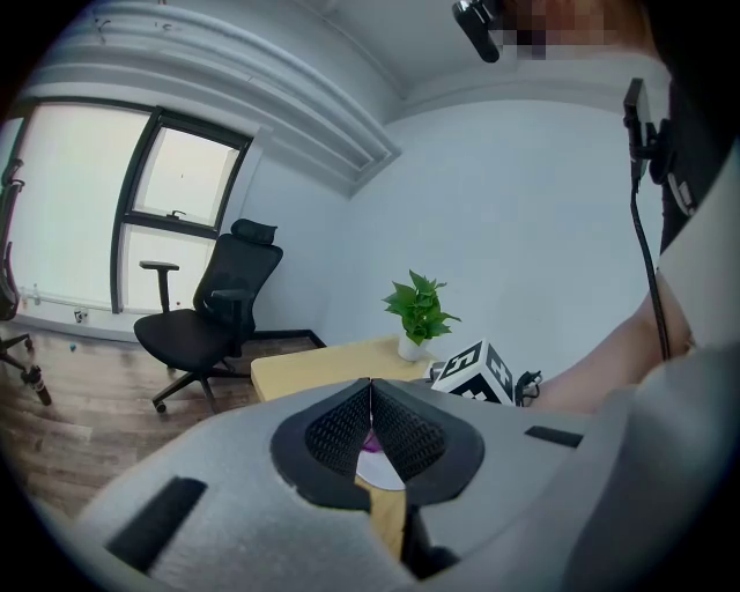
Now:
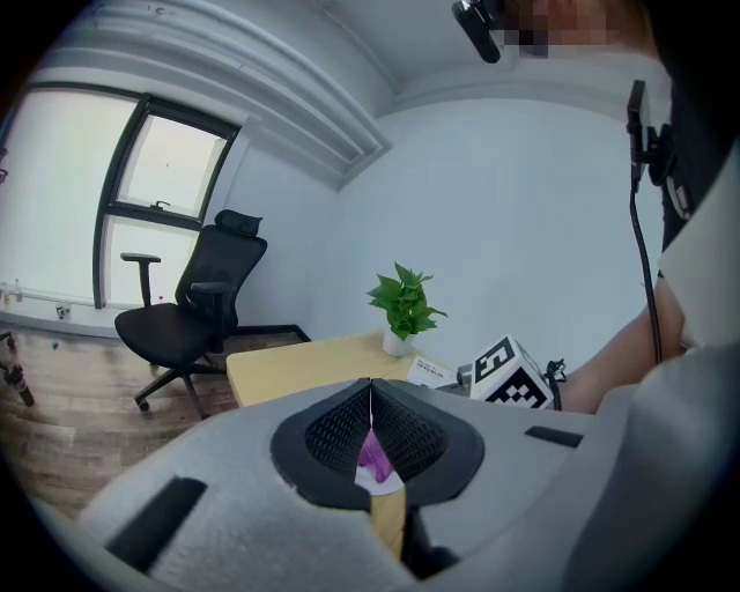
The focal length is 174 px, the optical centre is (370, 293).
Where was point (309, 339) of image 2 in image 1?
[323, 344]
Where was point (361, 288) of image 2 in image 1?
[377, 295]
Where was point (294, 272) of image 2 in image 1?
[308, 278]
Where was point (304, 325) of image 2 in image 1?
[318, 330]
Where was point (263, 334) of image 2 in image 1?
[278, 339]
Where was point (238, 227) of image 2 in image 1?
[254, 235]
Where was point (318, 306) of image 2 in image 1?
[332, 312]
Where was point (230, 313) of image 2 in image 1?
[248, 319]
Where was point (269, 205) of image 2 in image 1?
[285, 214]
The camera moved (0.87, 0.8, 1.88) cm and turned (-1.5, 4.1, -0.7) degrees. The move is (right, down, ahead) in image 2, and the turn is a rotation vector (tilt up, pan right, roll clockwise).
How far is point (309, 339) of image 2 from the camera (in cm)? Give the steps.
Same point in image 1: (323, 344)
Lens distortion: small
With the camera's turn undone = (323, 344) rotated by (1.5, -4.1, 0.7) degrees = (309, 340)
Shift in y = 340 - 339 = 1 px, too small to triangulate
Depth by eye ~ 172.2 cm
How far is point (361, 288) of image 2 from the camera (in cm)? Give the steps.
Same point in image 1: (377, 295)
Lens distortion: small
With the camera's turn undone = (377, 295) rotated by (1.5, -4.1, 0.7) degrees = (365, 290)
Shift in x = 365 - 361 = 4 px, too small to triangulate
Depth by eye ~ 134.6 cm
